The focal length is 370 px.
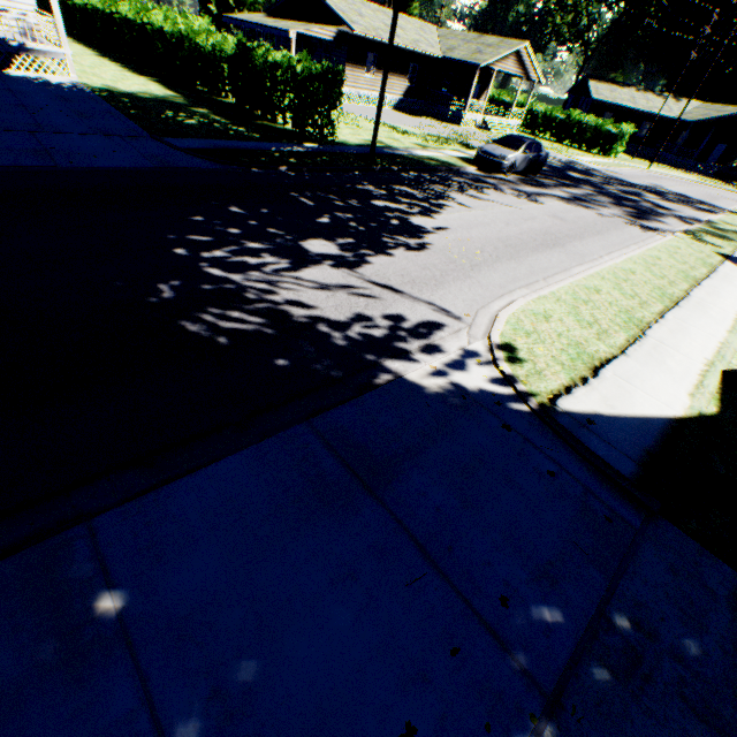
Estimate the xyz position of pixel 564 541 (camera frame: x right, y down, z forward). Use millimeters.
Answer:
(1973, 1742, 3703)

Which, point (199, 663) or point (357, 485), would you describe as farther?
point (357, 485)

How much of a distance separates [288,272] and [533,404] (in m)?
4.76

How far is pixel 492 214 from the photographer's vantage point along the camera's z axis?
12680 mm

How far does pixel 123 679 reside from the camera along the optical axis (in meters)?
2.33

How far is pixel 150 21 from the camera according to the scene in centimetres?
2234

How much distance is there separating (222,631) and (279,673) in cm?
48

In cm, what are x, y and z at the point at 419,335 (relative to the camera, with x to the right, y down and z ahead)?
(84, -54, 606)

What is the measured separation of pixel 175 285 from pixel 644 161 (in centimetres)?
5371

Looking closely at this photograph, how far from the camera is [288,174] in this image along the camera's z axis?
11789 millimetres

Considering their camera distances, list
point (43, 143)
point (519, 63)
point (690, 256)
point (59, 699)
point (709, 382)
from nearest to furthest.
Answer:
point (59, 699), point (709, 382), point (43, 143), point (690, 256), point (519, 63)

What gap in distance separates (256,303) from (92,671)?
4.63m

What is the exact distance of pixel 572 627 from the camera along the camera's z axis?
3.13 meters

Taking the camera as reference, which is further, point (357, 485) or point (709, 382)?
point (709, 382)

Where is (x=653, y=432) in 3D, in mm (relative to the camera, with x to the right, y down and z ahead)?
(3994, 896, 5164)

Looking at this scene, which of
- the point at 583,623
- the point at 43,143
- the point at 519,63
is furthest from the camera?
the point at 519,63

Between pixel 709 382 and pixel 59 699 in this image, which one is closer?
pixel 59 699

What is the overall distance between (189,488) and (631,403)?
6.07m

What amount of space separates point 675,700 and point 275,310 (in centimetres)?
600

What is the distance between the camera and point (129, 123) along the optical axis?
12.9 m

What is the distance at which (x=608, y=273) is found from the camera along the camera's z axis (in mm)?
9961

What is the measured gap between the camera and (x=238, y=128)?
15.6 m

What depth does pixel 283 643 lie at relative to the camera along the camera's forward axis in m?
2.63
